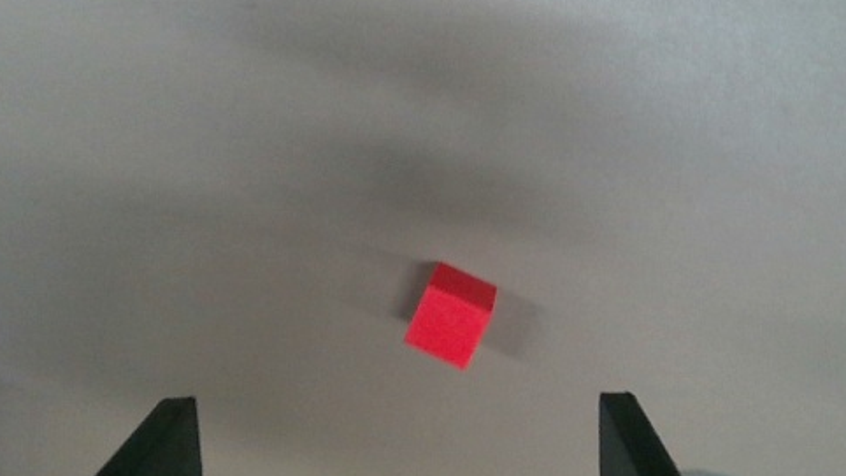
- the red cube lateral offset from the fingertips: Right: 1.5 cm.
- approach-axis distance from the gripper tips to the red cube: 17.5 cm.
